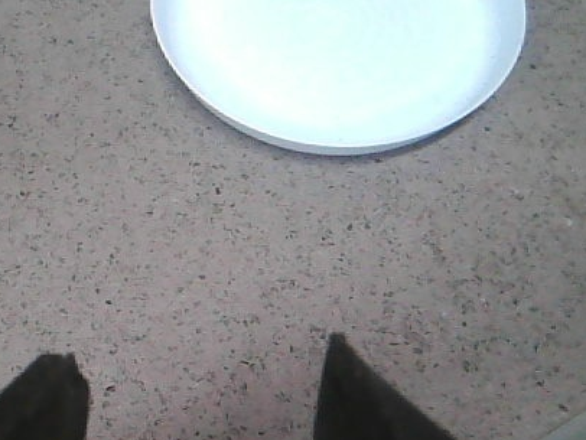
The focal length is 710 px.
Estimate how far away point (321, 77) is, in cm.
35.1
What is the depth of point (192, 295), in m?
0.302
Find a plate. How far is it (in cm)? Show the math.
Location: (331, 41)
Endpoints: (159, 41), (521, 41)
Apparent size = 521 - 159 = 362 px
Physical size ≈ 17.4 cm
Depth = focal length × physical size / apparent size = 710 × 17.4 / 362 = 34.1 cm
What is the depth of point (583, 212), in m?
0.317
